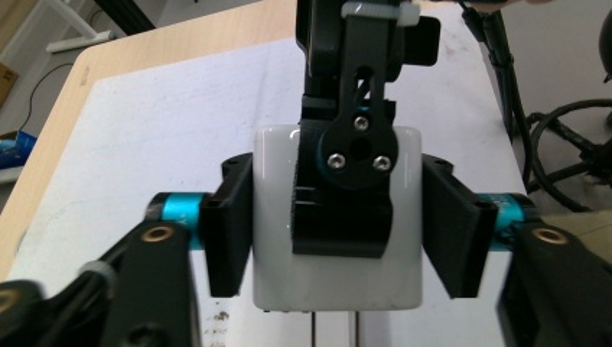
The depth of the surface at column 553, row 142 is 89.2 cm.
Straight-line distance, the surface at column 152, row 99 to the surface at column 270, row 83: 16.0 cm.
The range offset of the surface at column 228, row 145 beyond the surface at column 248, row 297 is 10.0 cm.
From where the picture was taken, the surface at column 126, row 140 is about 37.1 cm away.
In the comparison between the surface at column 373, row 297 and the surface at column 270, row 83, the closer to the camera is the surface at column 373, row 297.
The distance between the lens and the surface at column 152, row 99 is 39.2 cm.
